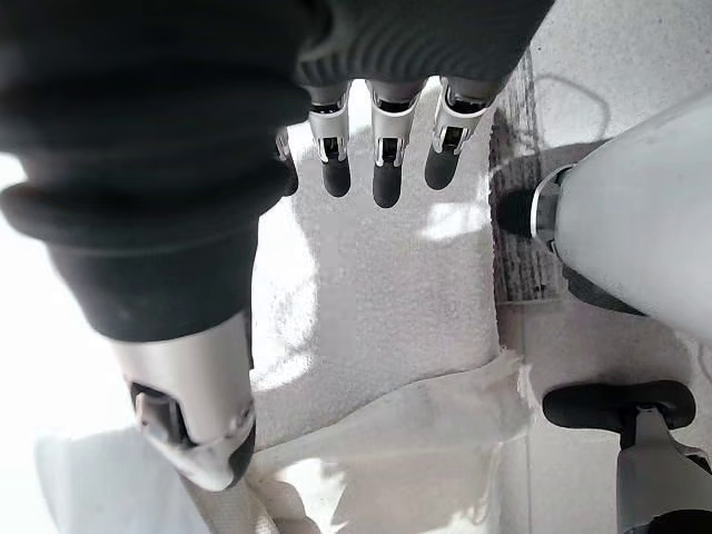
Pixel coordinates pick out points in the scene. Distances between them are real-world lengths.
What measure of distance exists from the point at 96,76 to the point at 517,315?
0.587m

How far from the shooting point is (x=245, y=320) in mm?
79

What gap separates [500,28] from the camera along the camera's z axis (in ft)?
0.215

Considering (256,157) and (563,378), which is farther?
(563,378)

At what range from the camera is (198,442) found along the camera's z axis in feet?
0.273

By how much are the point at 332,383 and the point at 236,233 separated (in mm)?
307

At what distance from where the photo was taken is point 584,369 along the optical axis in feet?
1.823

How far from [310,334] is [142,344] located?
278mm

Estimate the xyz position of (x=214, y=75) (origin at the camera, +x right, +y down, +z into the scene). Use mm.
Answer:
(-17, -28, 47)

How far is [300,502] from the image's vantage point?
356 mm

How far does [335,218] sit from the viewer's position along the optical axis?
12.94 inches

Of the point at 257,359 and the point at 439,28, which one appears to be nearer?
the point at 439,28

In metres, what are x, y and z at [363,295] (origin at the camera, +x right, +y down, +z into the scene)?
(0.023, 0.011, 0.343)

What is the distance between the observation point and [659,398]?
51.3 cm

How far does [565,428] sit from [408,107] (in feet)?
1.935

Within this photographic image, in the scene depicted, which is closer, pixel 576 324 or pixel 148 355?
pixel 148 355

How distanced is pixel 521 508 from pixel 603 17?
2.301 ft

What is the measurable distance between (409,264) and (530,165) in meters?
0.286

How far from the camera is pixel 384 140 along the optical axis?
5.95 inches

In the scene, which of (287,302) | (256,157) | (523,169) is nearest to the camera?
(256,157)

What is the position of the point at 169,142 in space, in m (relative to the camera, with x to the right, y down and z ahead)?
(-0.023, -0.019, 0.049)

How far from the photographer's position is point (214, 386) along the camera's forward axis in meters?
0.078

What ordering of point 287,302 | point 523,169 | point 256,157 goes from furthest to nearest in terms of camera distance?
point 523,169 → point 287,302 → point 256,157
